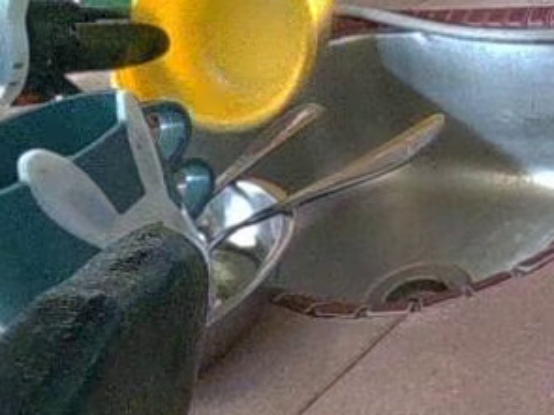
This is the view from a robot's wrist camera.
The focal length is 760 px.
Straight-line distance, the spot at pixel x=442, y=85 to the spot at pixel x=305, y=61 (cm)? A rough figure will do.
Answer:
23
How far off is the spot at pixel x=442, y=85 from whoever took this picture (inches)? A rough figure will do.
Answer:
25
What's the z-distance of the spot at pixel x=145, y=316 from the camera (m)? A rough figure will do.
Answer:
0.08
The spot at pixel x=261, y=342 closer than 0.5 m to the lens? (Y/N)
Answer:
Y
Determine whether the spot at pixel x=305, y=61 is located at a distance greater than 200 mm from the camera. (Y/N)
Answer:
Y
